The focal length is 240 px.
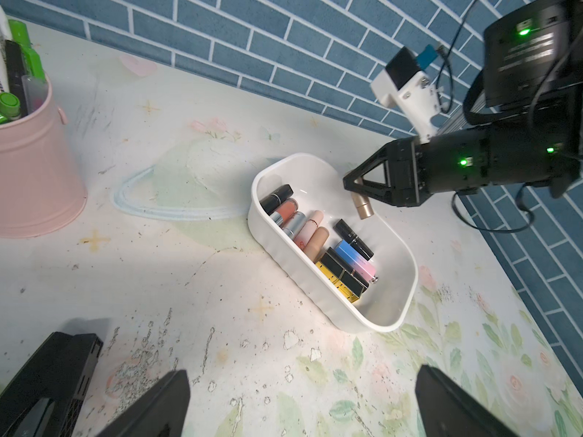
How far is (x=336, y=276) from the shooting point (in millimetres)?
333

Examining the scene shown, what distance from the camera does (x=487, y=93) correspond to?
19.6 centimetres

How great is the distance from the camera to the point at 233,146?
41.8 centimetres

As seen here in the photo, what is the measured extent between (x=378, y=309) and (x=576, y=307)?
0.522m

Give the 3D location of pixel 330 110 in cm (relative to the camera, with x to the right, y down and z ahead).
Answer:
(10.0, -25.3, 63.5)

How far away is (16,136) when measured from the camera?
178 millimetres

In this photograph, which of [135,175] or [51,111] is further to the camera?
[135,175]

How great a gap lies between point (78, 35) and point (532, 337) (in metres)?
1.012

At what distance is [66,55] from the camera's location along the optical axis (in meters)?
0.374

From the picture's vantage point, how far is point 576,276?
499 mm

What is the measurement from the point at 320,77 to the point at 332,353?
0.522 meters

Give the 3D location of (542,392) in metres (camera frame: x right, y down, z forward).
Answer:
(0.476, 0.308, 0.424)

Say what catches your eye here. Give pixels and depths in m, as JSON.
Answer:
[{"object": "bronze lipstick", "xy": [363, 208], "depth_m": 0.319}, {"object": "pink pen cup", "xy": [16, 170], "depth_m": 0.192}]

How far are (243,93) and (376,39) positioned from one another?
0.294 meters

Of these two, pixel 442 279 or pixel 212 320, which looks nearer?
pixel 212 320

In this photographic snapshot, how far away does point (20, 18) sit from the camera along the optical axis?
0.387m

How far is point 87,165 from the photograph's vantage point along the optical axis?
0.299 meters

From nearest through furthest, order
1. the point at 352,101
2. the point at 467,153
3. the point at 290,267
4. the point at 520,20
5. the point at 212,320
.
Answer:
1. the point at 520,20
2. the point at 467,153
3. the point at 212,320
4. the point at 290,267
5. the point at 352,101
